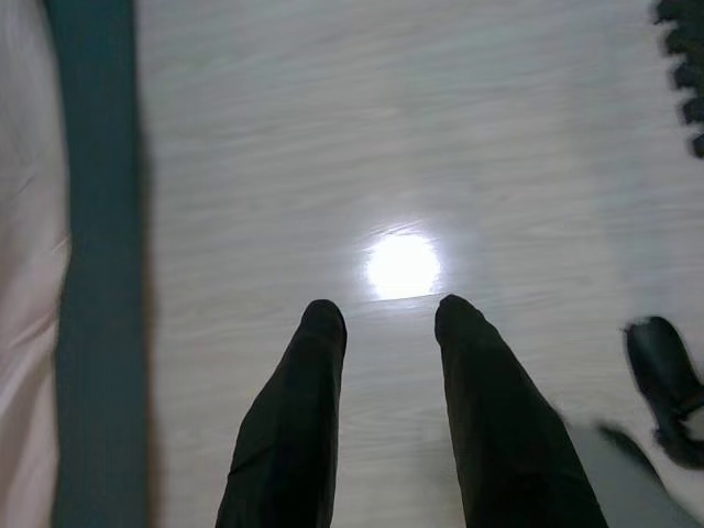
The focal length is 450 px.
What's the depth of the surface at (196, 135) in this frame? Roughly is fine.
0.82 metres

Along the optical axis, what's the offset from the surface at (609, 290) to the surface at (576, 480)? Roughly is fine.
-0.55 metres

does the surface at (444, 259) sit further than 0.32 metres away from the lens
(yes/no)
yes

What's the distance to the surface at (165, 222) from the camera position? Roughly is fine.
0.80 metres

